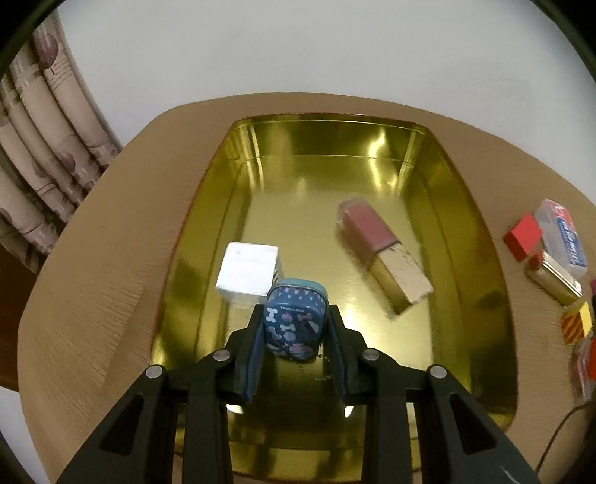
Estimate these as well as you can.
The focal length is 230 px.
distance from camera to the small blue patterned tin seen at [294, 319]?
Options: 5.6cm | 10.5cm
Answer: 10.5cm
Tell me the distance from the viewpoint to the gold tray seen at [473, 268].
Options: 64.5cm | 11.9cm | 20.9cm | 36.7cm
Answer: 11.9cm
From the viewpoint of this shot, is the point at [214, 161] under 10cm away?
Options: No | Yes
Answer: No
Estimate the camera's range to the point at [178, 353].
Options: 10.3cm | 17.9cm | 6.0cm | 30.9cm
Answer: 10.3cm
how far is it the small blue patterned tin seen at [294, 319] to the gold tray seen at [473, 268]
Options: 6.1cm | 12.0cm
Answer: 12.0cm
the depth at the point at [108, 225]?
Options: 10.6cm | 20.6cm | 39.7cm
Answer: 20.6cm
